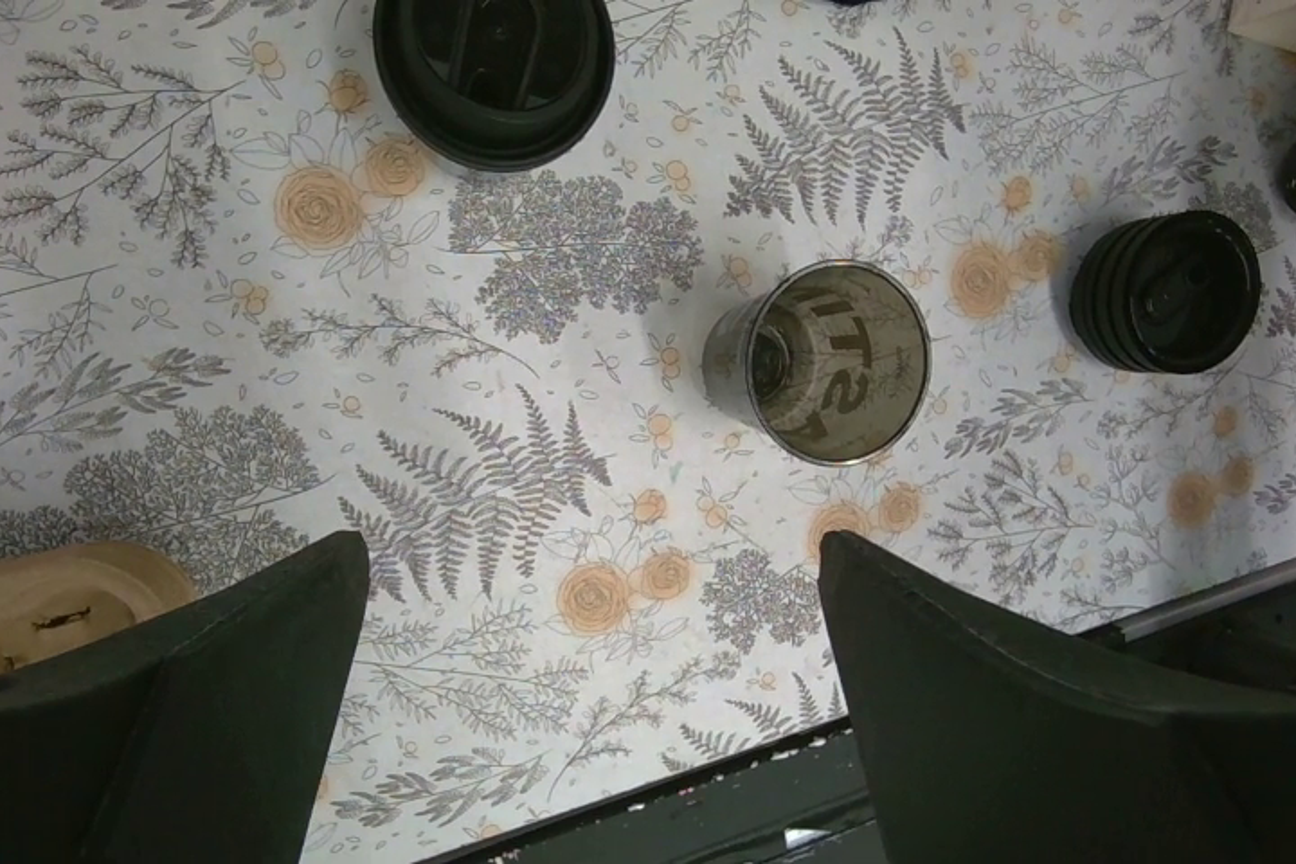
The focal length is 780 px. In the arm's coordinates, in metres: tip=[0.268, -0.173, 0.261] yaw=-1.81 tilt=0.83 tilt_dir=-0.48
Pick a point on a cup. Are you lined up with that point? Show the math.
Cup: at (819, 346)
Where the gripper would land if lowered vertically: (476, 439)
Offset right in the picture: about 0.180 m
Offset up in the picture: about 0.049 m
Picture right, in the arm's axes = (cos(yaw), sin(yaw)) = (cos(-1.81), sin(-1.81)) = (-0.237, -0.972)
Picture up, in the arm's axes = (-sin(yaw), cos(yaw)) = (0.972, -0.237)
Move = offset right * picture right + offset up * picture up = 0.180 * (-0.237, -0.972) + 0.049 * (0.972, -0.237) = (0.005, -0.187) m
New position = tip + move = (0.268, -0.173) + (0.005, -0.187) = (0.273, -0.360) m
Distance to move = sqrt(0.005^2 + (-0.187)^2) = 0.187 m
Lined up (within 0.02 m)? 0.187 >= 0.02, so no
